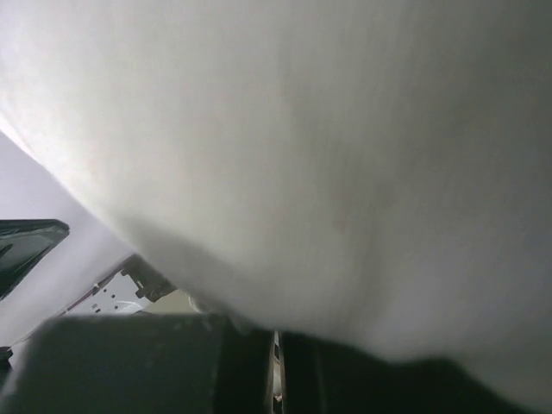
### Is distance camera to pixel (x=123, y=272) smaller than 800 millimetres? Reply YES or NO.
YES.

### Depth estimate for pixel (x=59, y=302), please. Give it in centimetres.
49.2 centimetres.

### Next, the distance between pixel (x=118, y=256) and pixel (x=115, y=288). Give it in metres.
0.053 metres.

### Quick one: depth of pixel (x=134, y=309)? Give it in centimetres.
52.0 centimetres.

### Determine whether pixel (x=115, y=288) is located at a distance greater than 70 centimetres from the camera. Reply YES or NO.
NO.

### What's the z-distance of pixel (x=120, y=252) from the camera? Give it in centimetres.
54.5 centimetres.

